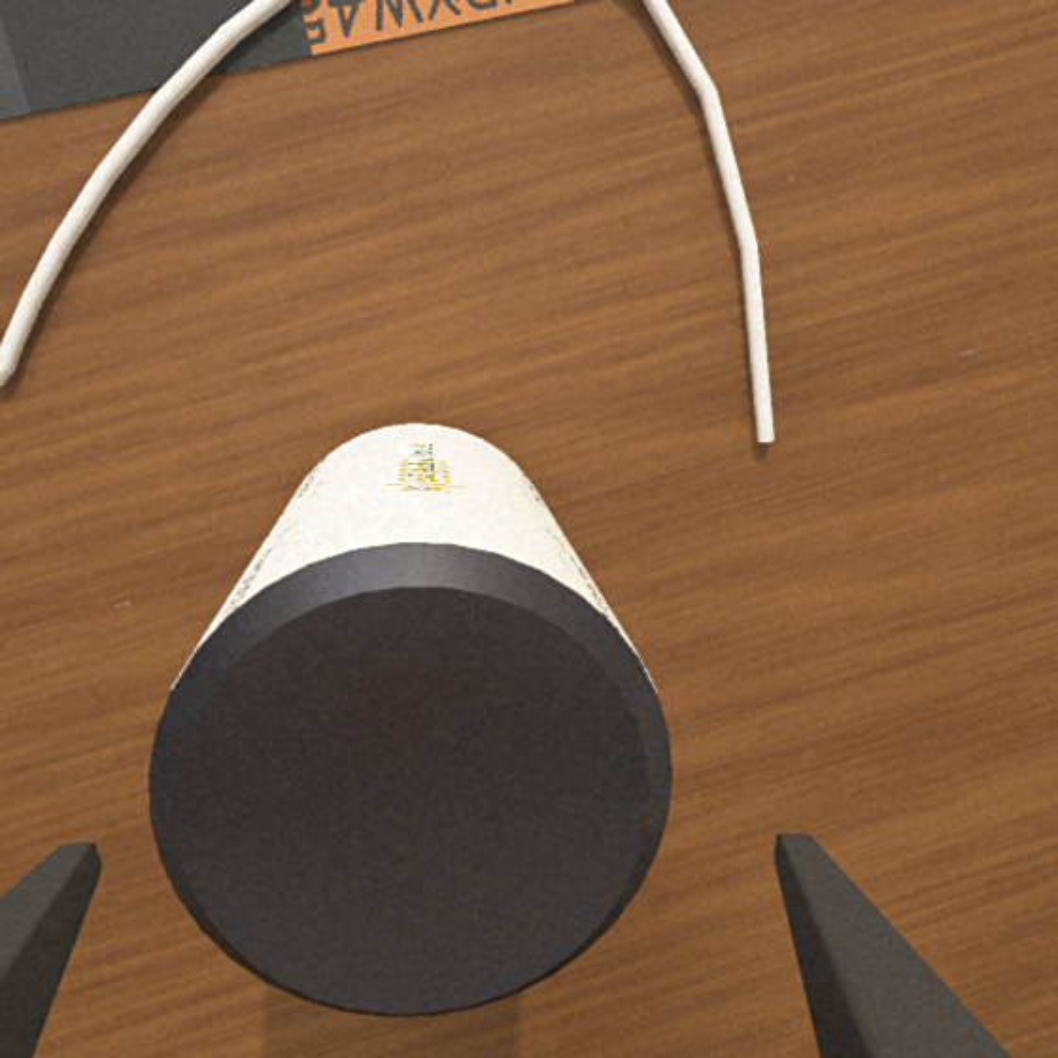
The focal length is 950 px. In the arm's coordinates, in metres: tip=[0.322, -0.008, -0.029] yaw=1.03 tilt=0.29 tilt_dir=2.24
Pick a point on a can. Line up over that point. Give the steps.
Can: pixel (410, 741)
Going straight down, the gripper lands at: (436, 828)
Error right in the image: about -0.002 m
Error up in the image: about 0.011 m
Image right, in the arm's axes = (cos(yaw), sin(yaw)) = (cos(1.03), sin(1.03)) = (0.515, 0.857)
Image up, in the arm's axes = (-sin(yaw), cos(yaw)) = (-0.857, 0.515)
Move = error right * image right + error up * image up = -0.002 * (0.515, 0.857) + 0.011 * (-0.857, 0.515) = (-0.010, 0.004) m
New position = tip + move = (0.322, -0.008) + (-0.010, 0.004) = (0.312, -0.004) m
Length of the move = sqrt((-0.010)^2 + 0.004^2) = 0.011 m
Lined up before moving (within 0.02 m)? 0.011 < 0.02, so yes
